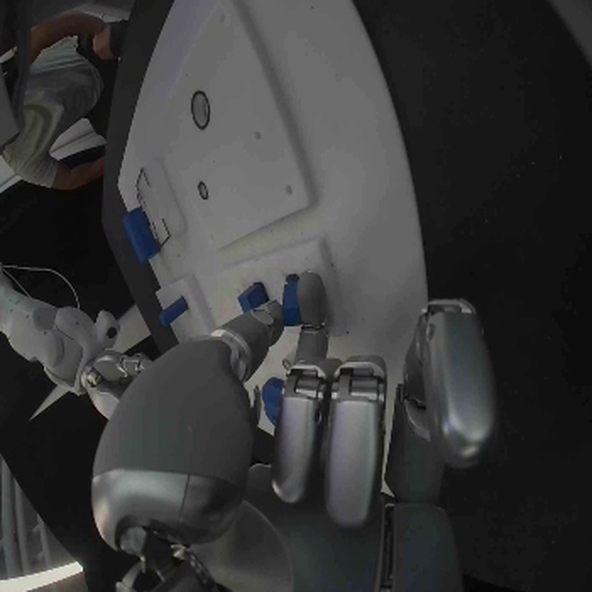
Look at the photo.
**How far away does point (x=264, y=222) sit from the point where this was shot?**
roughly 140 millimeters

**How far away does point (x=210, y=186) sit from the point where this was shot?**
roughly 155 millimeters

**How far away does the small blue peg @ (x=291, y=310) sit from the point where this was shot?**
roughly 134 millimeters

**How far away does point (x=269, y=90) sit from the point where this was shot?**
roughly 100 millimeters

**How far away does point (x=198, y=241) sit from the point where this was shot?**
roughly 210 millimeters

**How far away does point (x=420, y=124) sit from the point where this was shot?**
roughly 84 millimeters

